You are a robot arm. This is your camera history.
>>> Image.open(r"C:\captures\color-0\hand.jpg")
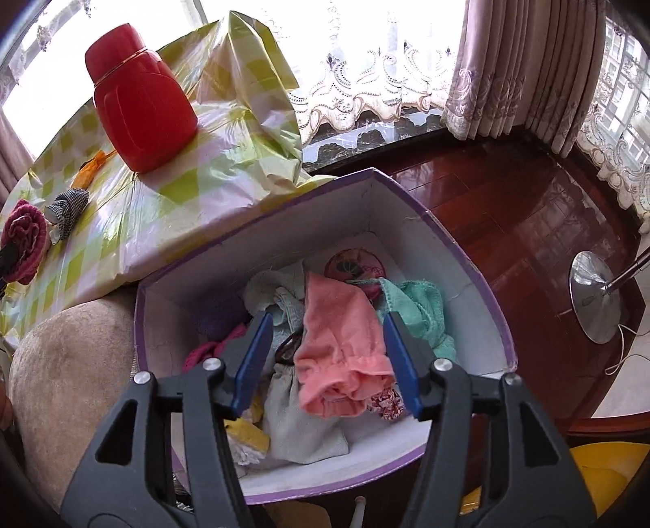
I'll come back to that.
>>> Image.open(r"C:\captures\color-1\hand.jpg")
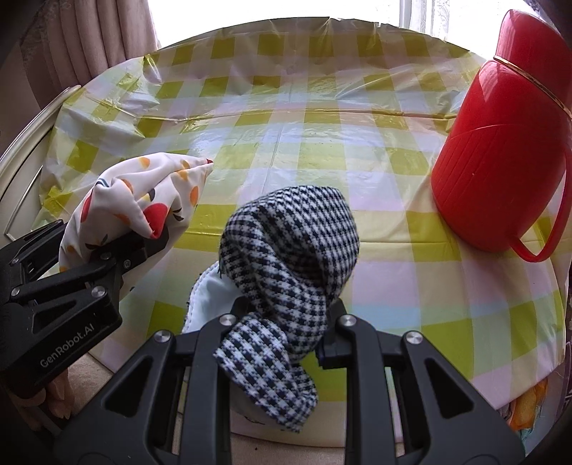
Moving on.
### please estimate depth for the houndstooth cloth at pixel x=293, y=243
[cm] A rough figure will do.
8 centimetres

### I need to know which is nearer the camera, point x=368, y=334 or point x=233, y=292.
point x=368, y=334

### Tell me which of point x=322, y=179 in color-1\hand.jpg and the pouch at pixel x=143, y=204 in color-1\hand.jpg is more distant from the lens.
point x=322, y=179 in color-1\hand.jpg

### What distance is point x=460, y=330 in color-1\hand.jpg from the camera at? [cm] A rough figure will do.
12 centimetres

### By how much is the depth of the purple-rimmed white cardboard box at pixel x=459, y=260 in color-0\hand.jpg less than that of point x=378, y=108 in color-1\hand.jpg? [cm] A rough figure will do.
12 centimetres

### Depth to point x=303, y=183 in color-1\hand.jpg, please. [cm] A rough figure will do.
23 centimetres

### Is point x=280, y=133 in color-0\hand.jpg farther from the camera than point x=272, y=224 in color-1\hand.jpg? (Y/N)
Y

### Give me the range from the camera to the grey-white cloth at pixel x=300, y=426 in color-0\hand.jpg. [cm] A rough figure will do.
20 centimetres

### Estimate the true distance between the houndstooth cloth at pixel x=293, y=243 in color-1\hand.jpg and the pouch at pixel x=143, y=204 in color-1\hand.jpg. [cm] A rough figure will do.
7 centimetres

